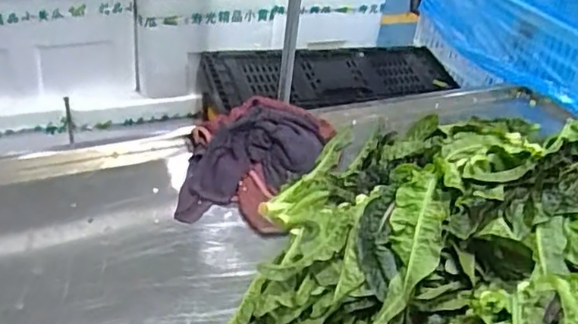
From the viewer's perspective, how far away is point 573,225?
0.459m

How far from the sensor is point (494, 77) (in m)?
1.266

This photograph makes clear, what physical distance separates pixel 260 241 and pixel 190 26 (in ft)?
2.317

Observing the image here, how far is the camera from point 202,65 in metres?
1.379

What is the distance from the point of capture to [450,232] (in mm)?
472

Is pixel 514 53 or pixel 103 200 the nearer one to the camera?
pixel 103 200

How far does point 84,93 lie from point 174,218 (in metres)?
0.657

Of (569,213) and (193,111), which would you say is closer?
(569,213)

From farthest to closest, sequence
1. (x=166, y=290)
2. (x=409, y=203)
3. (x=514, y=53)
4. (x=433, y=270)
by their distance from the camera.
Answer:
(x=514, y=53) → (x=166, y=290) → (x=409, y=203) → (x=433, y=270)

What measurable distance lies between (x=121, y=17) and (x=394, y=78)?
63.3 cm

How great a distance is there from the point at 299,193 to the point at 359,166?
74 millimetres

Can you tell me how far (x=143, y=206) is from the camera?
82.2 centimetres

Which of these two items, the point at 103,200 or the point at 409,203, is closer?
the point at 409,203

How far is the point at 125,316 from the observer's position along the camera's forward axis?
647 mm

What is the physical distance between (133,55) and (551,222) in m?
1.085

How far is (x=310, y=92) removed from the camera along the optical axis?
1377mm

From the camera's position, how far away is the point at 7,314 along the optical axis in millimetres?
632

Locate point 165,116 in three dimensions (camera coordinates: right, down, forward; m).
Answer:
(-0.284, -0.106, 1.405)

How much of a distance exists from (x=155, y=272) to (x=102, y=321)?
8.8 centimetres

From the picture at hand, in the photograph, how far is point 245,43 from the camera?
138.4 cm

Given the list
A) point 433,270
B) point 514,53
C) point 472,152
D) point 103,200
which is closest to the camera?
point 433,270

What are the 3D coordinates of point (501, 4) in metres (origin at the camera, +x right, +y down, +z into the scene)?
(0.421, -0.314, 1.209)

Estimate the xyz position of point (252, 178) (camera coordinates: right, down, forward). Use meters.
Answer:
(-0.050, 0.023, 0.846)
